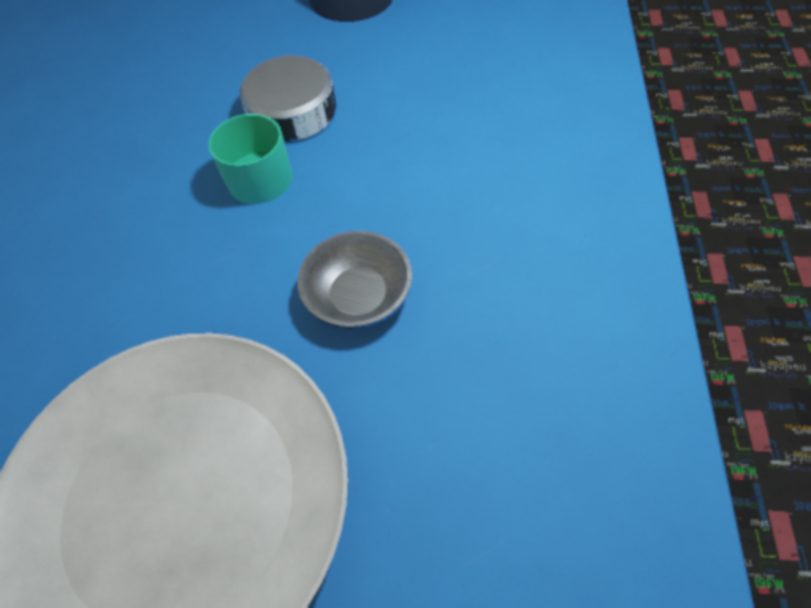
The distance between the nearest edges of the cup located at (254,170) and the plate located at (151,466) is 0.14 m.
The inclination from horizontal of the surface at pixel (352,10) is 90 degrees.
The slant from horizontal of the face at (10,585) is 28 degrees.
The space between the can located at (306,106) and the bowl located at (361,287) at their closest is 0.13 m.
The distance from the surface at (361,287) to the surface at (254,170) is 0.13 m.
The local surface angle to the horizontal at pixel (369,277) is 1 degree.
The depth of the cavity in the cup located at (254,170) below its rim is 0.04 m.
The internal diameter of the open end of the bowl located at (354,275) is 0.08 m.
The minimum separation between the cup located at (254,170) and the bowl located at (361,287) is 0.08 m.
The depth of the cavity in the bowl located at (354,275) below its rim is 0.02 m.
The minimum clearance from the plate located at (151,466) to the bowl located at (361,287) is 0.04 m.
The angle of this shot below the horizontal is 59 degrees.
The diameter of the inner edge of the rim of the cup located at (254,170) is 0.06 m.
